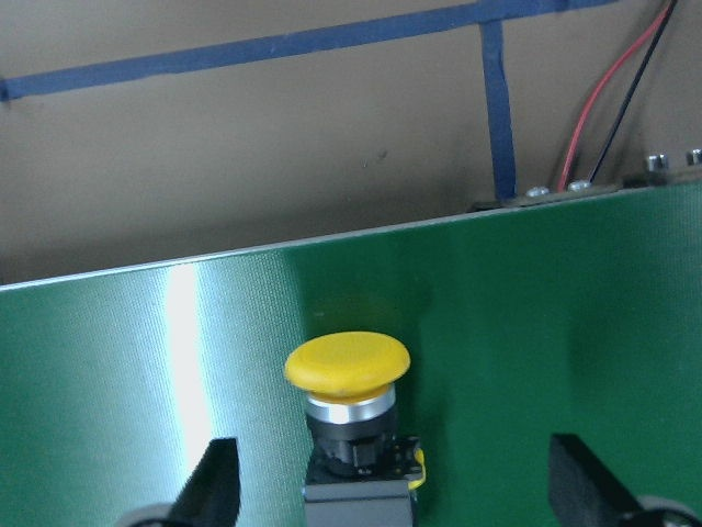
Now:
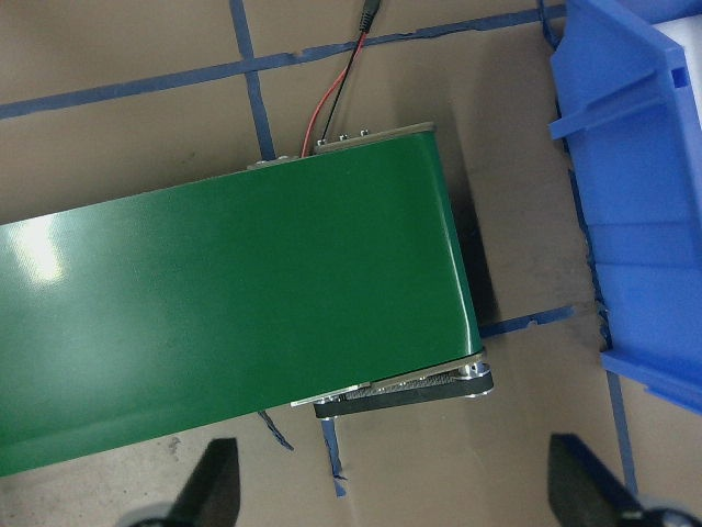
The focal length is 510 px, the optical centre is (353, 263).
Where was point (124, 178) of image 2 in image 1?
[276, 186]
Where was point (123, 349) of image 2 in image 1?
[273, 496]
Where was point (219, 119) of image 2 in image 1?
[432, 99]
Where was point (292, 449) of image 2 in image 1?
out of view
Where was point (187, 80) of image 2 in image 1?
[385, 33]
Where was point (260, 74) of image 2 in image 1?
[506, 26]
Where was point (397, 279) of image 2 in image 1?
out of view
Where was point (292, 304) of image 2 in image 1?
hidden
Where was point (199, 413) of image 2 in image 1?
out of view
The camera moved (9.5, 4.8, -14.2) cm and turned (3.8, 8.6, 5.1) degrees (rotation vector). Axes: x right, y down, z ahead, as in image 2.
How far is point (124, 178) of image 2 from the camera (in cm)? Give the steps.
In image 1: (276, 186)
Lens distortion: small
With the camera's turn undone = (276, 186) rotated by (-3.8, -8.6, -5.1) degrees = (191, 229)
Disparity in x = 191 - 124 = 67 px
Pixels from centre = 191 - 353 = -162 px
Depth = (focal length · move right - pixels from centre · move ahead) / disparity = (510 · 9.5 - (-162) · (-14.2)) / 67 = (4845 - 2300.4) / 67 = 2544.6 / 67 = 38.0 cm
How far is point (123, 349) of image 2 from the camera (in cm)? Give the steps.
In image 1: (273, 496)
Lens distortion: small
With the camera's turn undone = (273, 496) rotated by (-3.8, -8.6, -5.1) degrees = (212, 557)
Disparity in y = 557 - 349 = 208 px
Pixels from centre = 557 - 263 = 294 px
Depth = (focal length · move down - pixels from centre · move ahead) / disparity = (510 · 4.8 - 294 · (-14.2)) / 208 = (2448 - (-4174.8)) / 208 = 6622.8 / 208 = 31.8 cm
